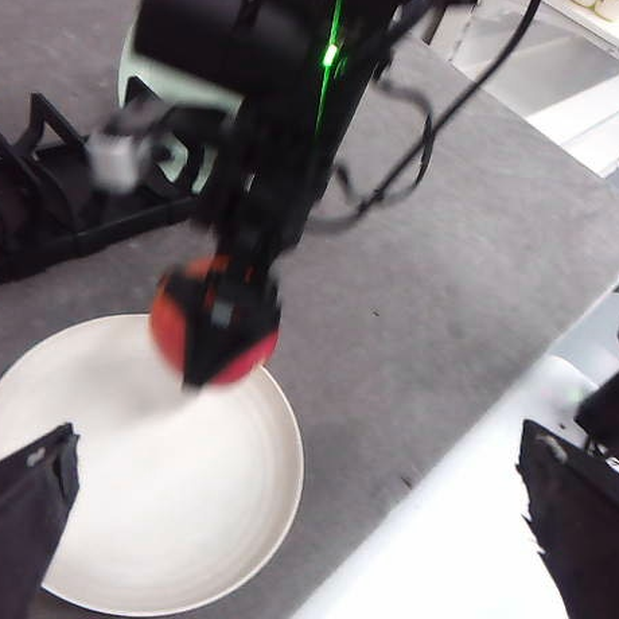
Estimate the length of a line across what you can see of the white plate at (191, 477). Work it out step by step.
Actual size ≈ 20.5 cm
Edge pixels: (65, 331), (227, 593)
Apparent size = √((227 − 65)² + (593 − 331)²) = 308 px
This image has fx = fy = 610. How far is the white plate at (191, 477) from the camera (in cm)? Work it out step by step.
Distance from the camera = focal length × actual size / apparent size = 610 × 20.5 / 308 = 40.6 cm
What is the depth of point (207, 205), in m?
0.34
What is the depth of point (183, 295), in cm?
36.2
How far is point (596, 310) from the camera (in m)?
0.71
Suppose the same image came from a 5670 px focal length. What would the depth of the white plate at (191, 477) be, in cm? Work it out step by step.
Distance from the camera = focal length × actual size / apparent size = 5670 × 20.5 / 308 = 377.4 cm
